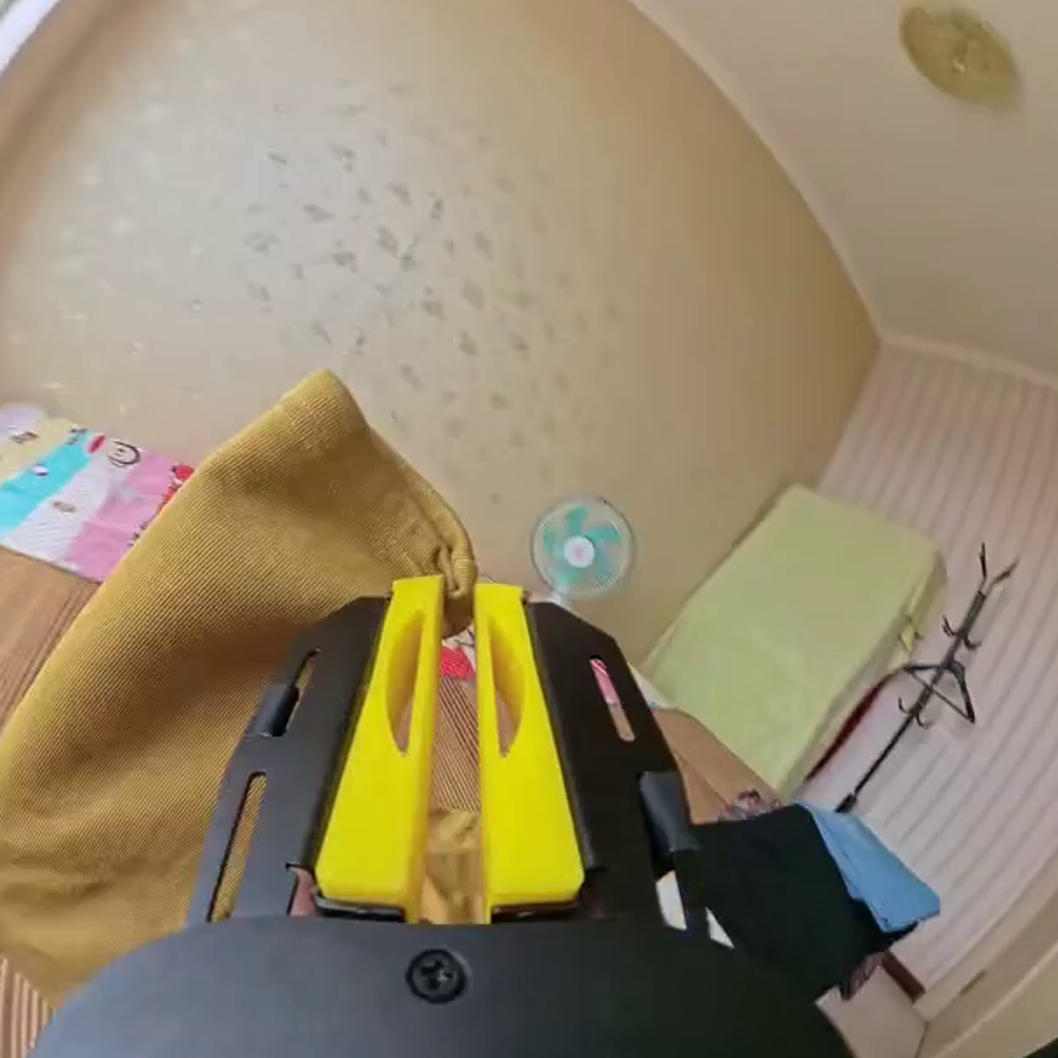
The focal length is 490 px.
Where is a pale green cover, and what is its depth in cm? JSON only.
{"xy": [803, 612], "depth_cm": 188.6}
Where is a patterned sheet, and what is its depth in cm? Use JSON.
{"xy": [52, 490], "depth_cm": 76.8}
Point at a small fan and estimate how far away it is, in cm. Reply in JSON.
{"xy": [581, 553], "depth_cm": 157.7}
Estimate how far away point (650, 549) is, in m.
2.076
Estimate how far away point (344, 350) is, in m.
1.316
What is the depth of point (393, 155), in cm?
110.3
